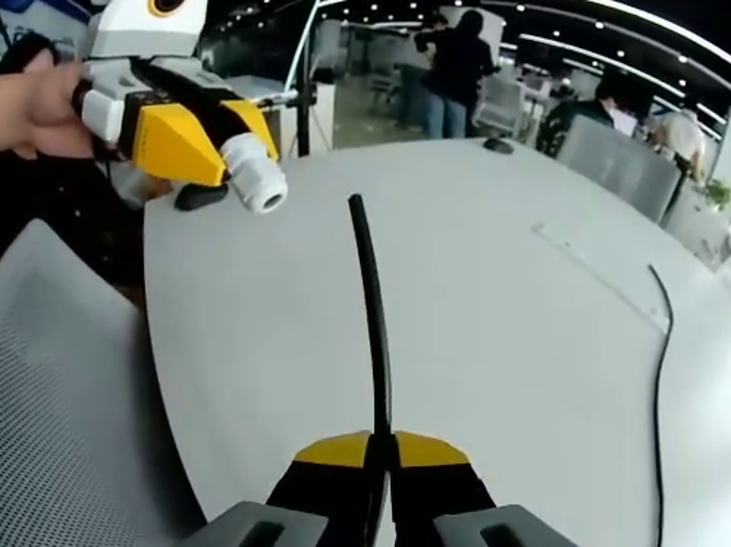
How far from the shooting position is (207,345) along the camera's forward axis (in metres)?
0.267

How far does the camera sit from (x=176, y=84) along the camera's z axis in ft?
0.415

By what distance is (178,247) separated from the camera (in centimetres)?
38.1

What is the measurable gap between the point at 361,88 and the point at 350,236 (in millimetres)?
4871

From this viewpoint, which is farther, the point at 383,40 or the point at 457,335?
the point at 383,40

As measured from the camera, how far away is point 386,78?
408.3 centimetres

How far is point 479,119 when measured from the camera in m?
2.582

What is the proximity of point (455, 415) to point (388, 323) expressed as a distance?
11.4 cm

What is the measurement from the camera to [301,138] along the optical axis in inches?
30.32

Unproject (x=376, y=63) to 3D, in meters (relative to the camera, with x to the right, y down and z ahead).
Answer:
(0.159, -3.292, 4.069)

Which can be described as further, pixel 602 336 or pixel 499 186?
pixel 499 186

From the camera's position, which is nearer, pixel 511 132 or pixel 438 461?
pixel 438 461

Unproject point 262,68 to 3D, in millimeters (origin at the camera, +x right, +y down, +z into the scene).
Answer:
(-269, -533, 645)

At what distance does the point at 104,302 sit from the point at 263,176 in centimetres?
30.8

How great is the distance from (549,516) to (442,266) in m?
0.309

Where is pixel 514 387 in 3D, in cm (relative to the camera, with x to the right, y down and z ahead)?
(13.9, 10.6, 25.2)

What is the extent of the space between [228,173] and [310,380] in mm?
194

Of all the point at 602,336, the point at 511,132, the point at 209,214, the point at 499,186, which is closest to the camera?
the point at 602,336

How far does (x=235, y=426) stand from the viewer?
0.210 meters

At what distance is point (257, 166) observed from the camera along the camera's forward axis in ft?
0.337

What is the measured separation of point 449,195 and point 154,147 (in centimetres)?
52.3

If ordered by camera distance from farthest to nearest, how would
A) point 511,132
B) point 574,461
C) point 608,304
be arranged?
point 511,132, point 608,304, point 574,461

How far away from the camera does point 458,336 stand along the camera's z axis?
0.298m
